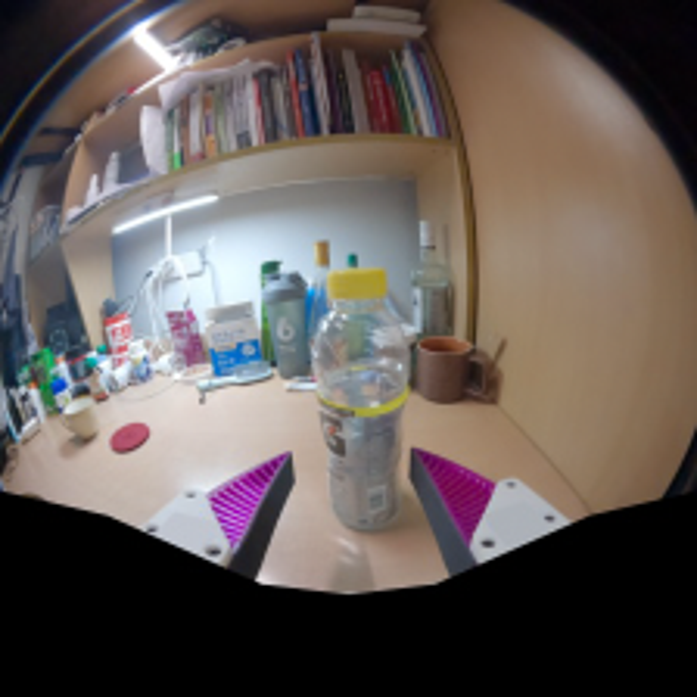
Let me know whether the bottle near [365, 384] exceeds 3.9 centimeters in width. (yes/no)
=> yes
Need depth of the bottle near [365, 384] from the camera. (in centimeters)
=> I'd say 17.5 centimeters.
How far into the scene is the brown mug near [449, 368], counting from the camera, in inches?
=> Roughly 16.9 inches.
